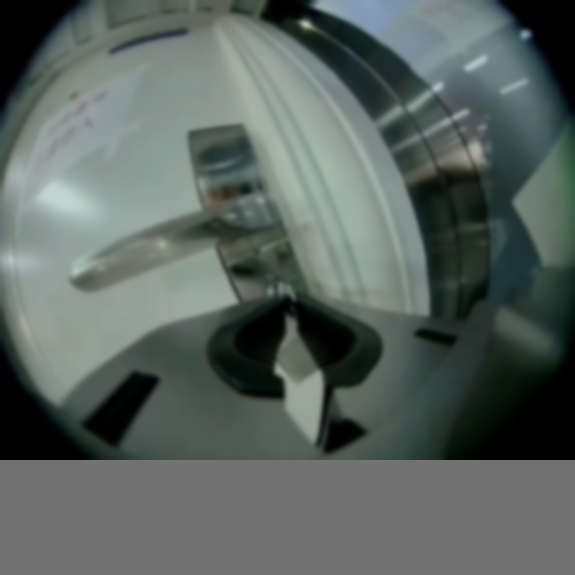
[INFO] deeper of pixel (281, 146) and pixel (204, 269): Pixel (281, 146).
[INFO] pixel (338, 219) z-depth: 13.0 cm.
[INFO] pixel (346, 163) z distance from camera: 13.5 cm.
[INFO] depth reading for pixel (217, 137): 12.5 cm.
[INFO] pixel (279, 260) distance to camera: 12.4 cm.
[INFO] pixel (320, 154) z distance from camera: 13.2 cm.
